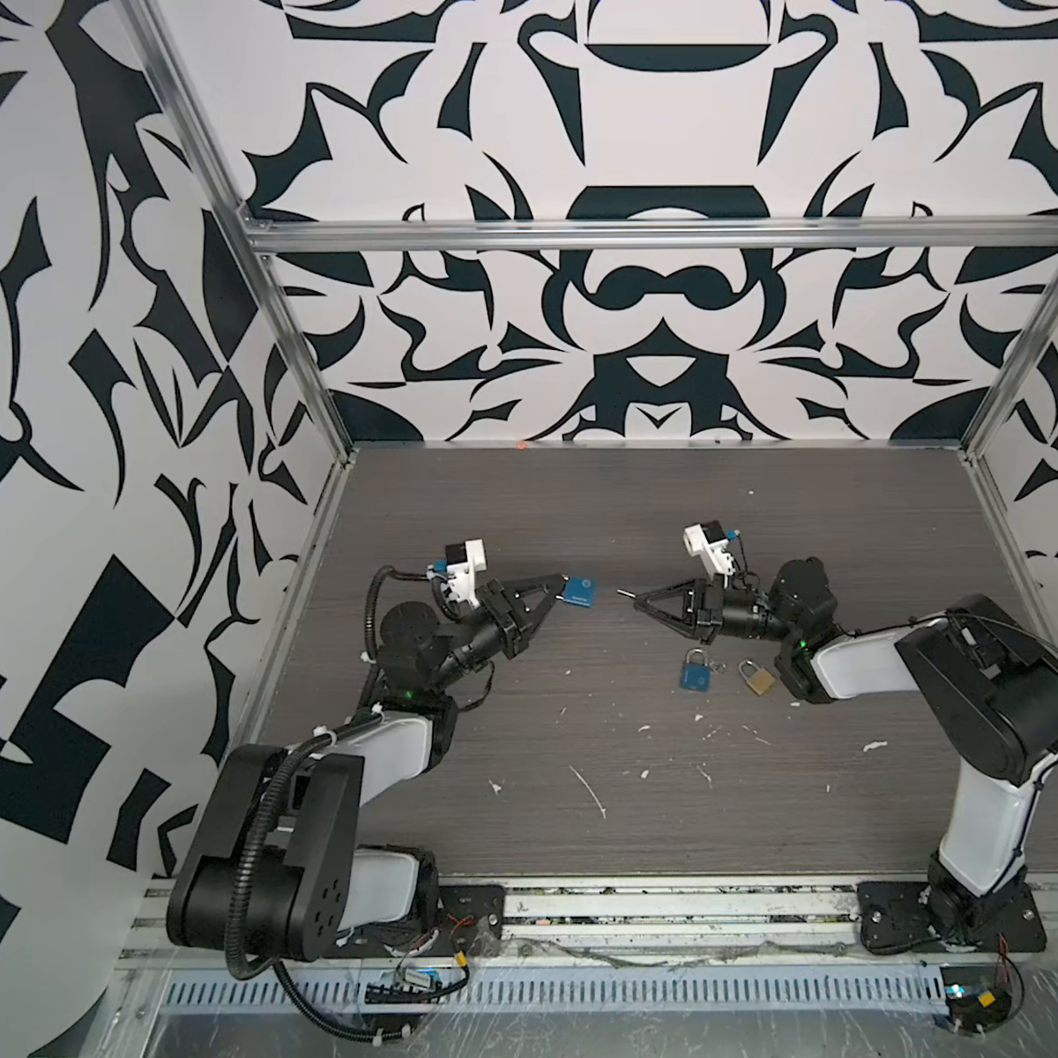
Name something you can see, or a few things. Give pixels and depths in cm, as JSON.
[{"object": "brass padlock", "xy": [760, 681], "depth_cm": 94.7}, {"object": "white slotted cable duct", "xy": [677, 989], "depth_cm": 71.9}]
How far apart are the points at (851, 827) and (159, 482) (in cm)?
94.3
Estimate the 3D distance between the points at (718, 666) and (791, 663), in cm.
20.7
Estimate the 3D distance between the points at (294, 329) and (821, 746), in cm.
101.2
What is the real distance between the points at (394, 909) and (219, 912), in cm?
23.3
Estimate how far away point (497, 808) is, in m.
0.847
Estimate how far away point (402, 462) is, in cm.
124.3
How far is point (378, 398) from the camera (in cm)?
121.5
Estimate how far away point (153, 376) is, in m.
0.791
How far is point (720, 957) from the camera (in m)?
0.738
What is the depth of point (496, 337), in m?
1.113
